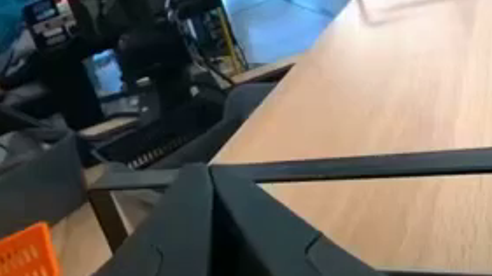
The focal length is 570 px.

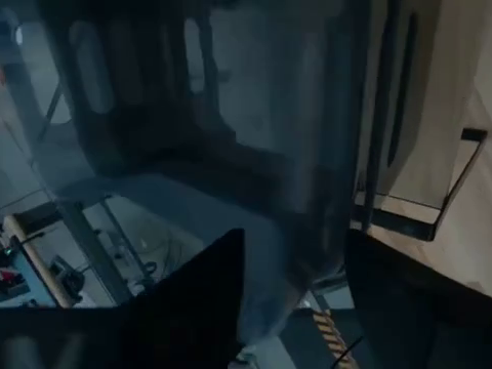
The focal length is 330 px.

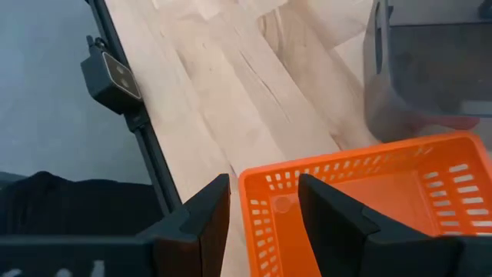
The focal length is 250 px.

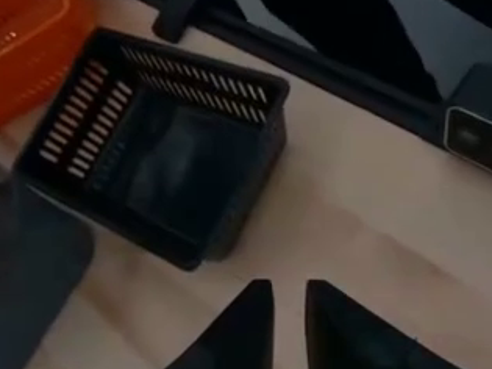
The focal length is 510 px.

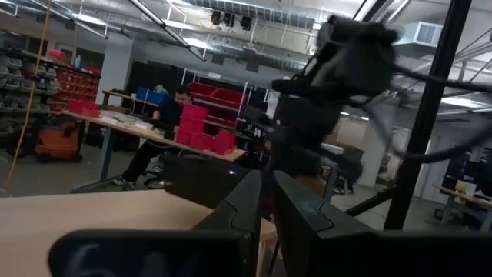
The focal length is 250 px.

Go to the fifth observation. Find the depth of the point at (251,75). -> 500.7 cm.
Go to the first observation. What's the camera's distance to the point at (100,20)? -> 51.0 cm.
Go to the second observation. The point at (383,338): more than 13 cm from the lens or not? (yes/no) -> No.
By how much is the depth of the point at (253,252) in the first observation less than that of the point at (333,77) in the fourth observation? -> 24.4 cm.
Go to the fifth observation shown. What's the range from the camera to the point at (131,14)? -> 459.8 cm.
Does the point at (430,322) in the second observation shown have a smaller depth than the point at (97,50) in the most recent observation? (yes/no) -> Yes.
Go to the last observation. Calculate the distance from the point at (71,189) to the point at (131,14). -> 354.4 cm.
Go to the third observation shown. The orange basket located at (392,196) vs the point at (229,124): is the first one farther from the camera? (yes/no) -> No.
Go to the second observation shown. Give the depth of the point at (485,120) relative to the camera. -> 26.9 cm.
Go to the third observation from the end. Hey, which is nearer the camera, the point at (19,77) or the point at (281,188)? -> The point at (281,188).
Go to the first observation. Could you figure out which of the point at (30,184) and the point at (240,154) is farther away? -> The point at (30,184).
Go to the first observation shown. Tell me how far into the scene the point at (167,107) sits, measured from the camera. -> 75.9 cm.
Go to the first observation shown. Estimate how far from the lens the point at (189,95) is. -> 76.9 cm.
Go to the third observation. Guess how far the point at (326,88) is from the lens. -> 24.1 cm.
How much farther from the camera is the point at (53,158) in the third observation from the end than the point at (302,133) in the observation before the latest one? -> 83.5 cm.
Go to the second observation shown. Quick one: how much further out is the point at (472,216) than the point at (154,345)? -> 26.8 cm.
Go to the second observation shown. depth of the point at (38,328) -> 3.5 cm.
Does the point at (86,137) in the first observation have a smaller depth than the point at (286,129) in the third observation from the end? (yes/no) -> No.
